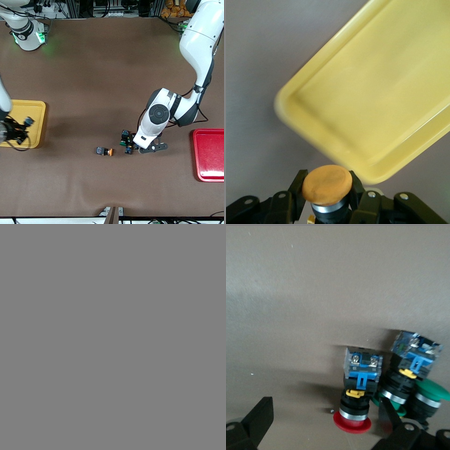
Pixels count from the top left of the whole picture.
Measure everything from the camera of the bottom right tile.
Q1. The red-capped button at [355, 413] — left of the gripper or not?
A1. No.

